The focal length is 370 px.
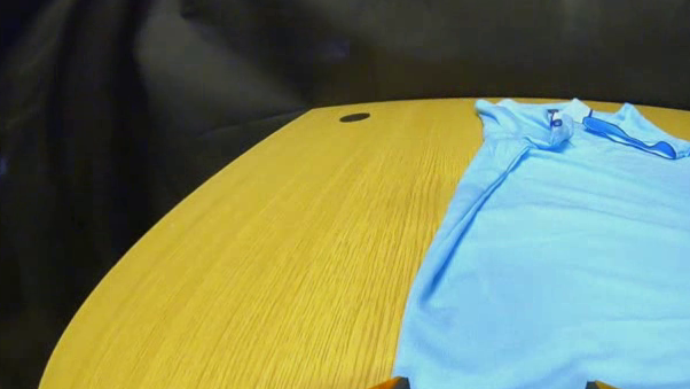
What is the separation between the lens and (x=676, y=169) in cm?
27.0

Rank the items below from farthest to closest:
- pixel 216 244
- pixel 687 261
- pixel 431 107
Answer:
pixel 431 107, pixel 216 244, pixel 687 261

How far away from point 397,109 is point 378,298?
0.506 metres

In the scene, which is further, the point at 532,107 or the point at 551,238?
the point at 532,107

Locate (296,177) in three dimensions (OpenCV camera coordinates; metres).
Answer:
(-0.057, -0.023, 0.424)

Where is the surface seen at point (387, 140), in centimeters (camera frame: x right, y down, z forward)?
(5.4, -8.1, 48.8)

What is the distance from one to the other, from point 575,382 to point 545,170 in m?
0.253

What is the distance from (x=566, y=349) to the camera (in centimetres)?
13.7

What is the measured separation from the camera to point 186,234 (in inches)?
14.00

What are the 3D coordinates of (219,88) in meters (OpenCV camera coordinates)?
(-0.300, -0.264, 0.760)

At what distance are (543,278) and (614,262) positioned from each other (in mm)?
52

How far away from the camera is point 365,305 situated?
0.210 m

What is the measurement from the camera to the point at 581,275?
0.178 meters

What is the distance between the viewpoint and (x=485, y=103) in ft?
1.704

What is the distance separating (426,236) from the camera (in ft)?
0.862

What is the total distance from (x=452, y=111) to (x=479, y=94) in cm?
14.5

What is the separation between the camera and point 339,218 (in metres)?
0.315

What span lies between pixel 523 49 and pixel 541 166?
0.426m

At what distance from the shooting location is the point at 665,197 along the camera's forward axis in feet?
0.749

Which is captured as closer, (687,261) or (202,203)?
(687,261)

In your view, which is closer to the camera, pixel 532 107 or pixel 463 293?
pixel 463 293

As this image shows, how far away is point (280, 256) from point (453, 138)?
0.285 meters

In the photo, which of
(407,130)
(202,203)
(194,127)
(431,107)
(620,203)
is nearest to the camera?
(620,203)
